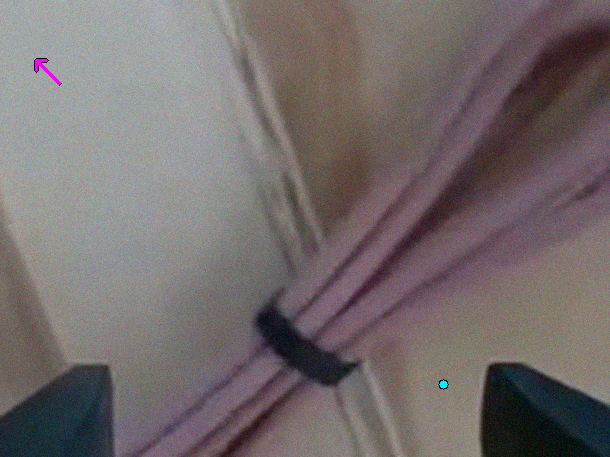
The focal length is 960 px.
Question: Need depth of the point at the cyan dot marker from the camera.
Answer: about 12.7 centimetres

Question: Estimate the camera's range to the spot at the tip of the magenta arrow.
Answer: about 12.9 centimetres

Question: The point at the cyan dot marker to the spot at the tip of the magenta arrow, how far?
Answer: about 7.0 centimetres

